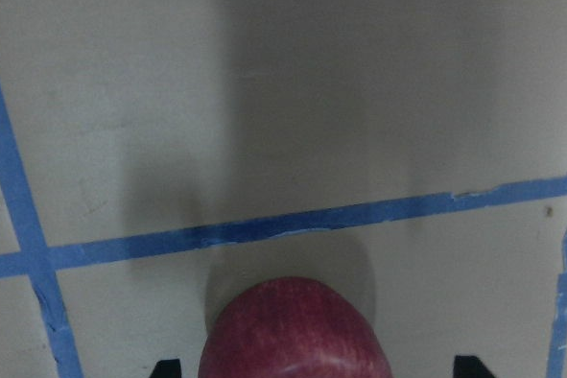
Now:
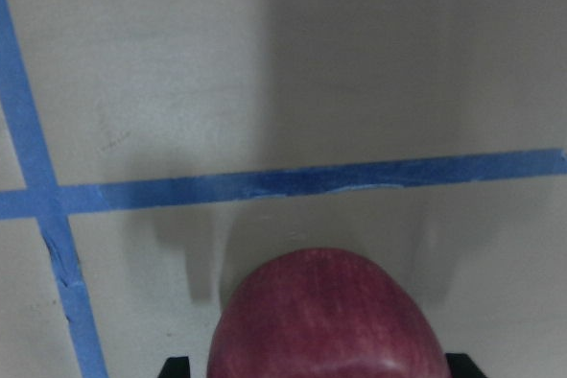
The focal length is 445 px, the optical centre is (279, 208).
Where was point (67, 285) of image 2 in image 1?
[55, 330]
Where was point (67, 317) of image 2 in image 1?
[55, 358]
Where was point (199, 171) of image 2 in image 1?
[164, 227]
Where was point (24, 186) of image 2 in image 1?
[18, 249]
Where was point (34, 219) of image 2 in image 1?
[26, 276]
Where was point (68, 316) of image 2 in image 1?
[56, 357]
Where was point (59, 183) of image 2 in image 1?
[48, 245]
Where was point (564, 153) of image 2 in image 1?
[453, 196]
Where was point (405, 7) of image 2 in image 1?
[316, 95]
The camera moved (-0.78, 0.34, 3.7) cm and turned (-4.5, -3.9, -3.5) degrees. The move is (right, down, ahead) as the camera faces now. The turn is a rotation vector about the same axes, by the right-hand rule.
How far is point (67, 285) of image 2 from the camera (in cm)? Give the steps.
Match in image 1: (55, 330)
Lens distortion: small
With the camera's turn undone = (55, 330) rotated by (4.5, 3.9, 3.5) degrees = (90, 278)
Shift in x = 90 − 67 = 23 px
Pixels from centre = 90 − 279 = -189 px
Depth = (focal length × move right − pixels from centre × move ahead) ÷ shift = (445 × (-0.78) − (-189) × 3.7) ÷ 23 = (-347.1 − (-699.3)) ÷ 23 = 352.2 ÷ 23 = 15.3 cm
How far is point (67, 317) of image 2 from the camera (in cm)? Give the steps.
Match in image 1: (55, 358)
Lens distortion: small
With the camera's turn undone = (55, 358) rotated by (4.5, 3.9, 3.5) degrees = (89, 304)
Shift in x = 89 − 67 = 22 px
Pixels from centre = 89 − 279 = -190 px
Depth = (focal length × move right − pixels from centre × move ahead) ÷ shift = (445 × (-0.78) − (-190) × 3.7) ÷ 22 = (-347.1 − (-703)) ÷ 22 = 355.9 ÷ 22 = 16.2 cm
